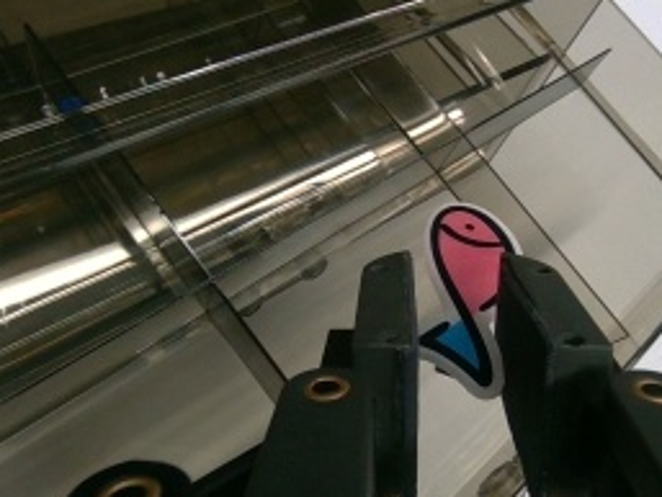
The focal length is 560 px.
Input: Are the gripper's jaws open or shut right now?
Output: Partly open, around a flat cutout
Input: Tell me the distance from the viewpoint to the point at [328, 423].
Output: roughly 6.5 cm
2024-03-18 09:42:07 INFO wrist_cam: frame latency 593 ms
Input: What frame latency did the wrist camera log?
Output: The log shows a frame latency of 593 ms.
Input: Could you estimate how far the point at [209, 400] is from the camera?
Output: roughly 18.8 cm
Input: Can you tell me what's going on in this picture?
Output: A black gripper has its jaws on either side of a pink and blue fish-shaped cutout, with transparent panels and a shiny cylindrical surface behind it.
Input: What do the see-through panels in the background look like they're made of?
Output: Clear plastic or glass
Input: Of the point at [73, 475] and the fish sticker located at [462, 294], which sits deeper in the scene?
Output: the point at [73, 475]
